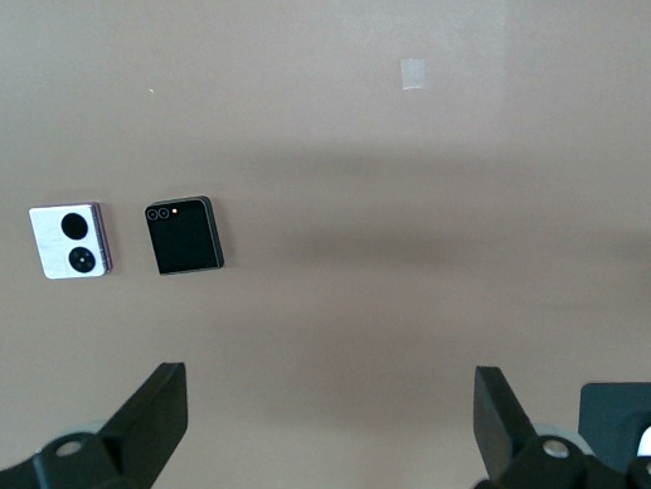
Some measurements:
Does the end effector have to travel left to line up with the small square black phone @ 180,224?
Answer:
yes
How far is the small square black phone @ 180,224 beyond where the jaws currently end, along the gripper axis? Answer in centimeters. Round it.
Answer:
38 cm
